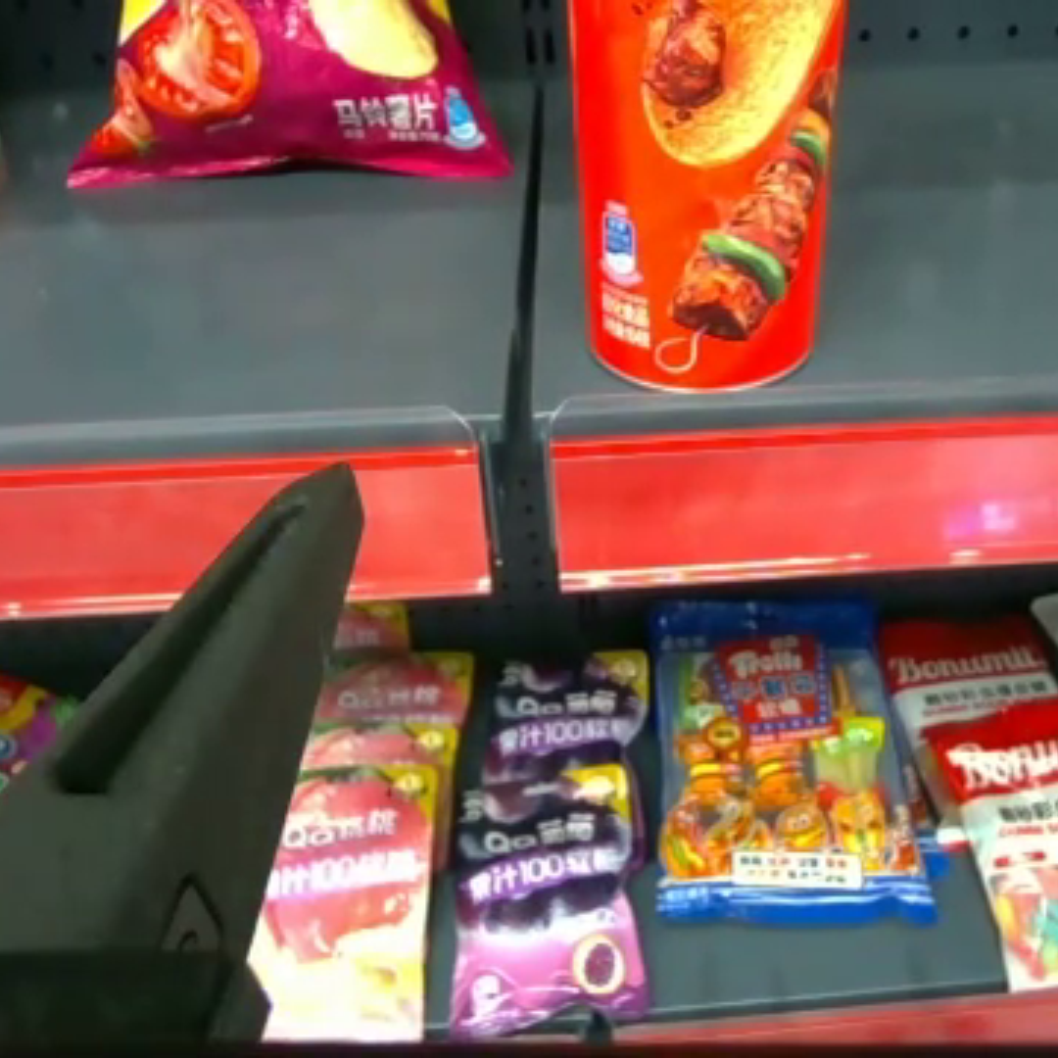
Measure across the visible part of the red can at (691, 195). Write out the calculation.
True span ≈ 6.0 cm
Edges: (583, 195), (827, 195)
Span in pixels = 827 - 583 = 244 px
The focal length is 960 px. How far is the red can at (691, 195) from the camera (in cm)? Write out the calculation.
Depth = focal length · true span / span in pixels = 960 · 6.0 / 244 = 23.6 cm
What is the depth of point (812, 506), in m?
0.252
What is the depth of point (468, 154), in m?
0.378
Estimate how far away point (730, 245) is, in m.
0.229
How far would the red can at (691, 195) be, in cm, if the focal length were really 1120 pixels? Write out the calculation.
Depth = focal length · true span / span in pixels = 1120 · 6.0 / 244 = 27.5 cm
